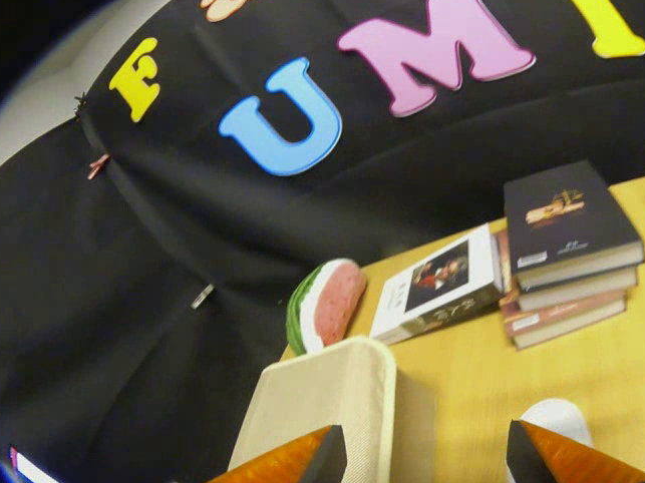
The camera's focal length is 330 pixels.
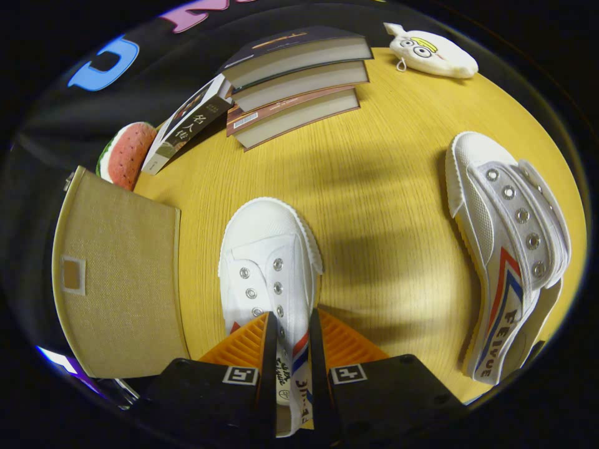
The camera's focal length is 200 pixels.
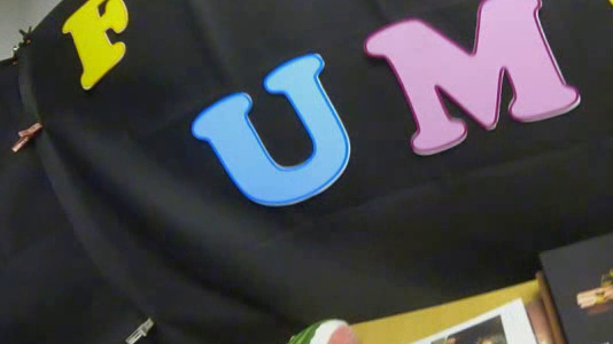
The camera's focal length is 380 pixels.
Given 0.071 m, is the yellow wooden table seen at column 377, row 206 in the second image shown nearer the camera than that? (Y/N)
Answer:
N
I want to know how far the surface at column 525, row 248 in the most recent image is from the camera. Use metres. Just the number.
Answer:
0.717
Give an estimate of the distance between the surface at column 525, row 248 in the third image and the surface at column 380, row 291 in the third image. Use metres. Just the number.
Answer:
0.369
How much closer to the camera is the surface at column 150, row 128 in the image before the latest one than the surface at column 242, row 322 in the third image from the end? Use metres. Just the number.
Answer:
0.773
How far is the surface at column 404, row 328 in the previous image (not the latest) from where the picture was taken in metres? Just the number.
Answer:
0.129
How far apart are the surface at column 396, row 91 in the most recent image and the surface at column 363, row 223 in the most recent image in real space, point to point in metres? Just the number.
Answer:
0.337
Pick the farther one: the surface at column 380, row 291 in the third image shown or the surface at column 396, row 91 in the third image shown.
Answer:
surface at column 380, row 291 in the third image shown
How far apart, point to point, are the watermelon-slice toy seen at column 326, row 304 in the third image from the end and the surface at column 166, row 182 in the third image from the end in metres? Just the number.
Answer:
0.795
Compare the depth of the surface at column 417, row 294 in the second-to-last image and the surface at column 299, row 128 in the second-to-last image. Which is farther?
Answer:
surface at column 299, row 128 in the second-to-last image
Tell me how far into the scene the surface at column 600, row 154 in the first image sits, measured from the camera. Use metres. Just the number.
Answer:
0.550
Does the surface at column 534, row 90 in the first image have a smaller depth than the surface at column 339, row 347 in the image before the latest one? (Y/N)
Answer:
N
